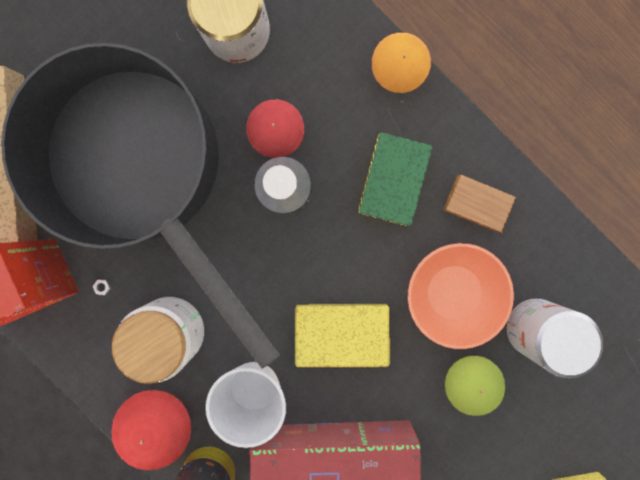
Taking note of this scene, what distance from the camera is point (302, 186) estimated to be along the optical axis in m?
0.703

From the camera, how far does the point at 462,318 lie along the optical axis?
83.9 cm

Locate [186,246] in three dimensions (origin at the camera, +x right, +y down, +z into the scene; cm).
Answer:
(-13.0, 0.6, 72.1)

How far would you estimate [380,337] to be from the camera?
81.7cm

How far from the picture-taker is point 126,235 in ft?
2.745

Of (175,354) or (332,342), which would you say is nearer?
(175,354)

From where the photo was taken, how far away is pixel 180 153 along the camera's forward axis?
83.4cm

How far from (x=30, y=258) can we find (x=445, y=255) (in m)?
0.438

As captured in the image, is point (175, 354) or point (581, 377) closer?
point (175, 354)

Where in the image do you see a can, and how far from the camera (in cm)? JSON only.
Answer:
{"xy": [555, 337], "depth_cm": 72.2}

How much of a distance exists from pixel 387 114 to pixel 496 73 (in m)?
1.016

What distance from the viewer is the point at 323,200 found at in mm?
840

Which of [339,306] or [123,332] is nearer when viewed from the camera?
[123,332]

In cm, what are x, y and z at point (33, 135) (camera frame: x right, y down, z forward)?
(-30.5, -11.1, 78.8)

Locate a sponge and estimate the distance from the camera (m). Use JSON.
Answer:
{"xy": [395, 179], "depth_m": 0.811}

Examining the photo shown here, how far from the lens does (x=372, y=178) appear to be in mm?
811

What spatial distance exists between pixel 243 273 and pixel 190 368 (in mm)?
124

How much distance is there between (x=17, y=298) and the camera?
686 mm

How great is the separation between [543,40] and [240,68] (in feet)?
3.758
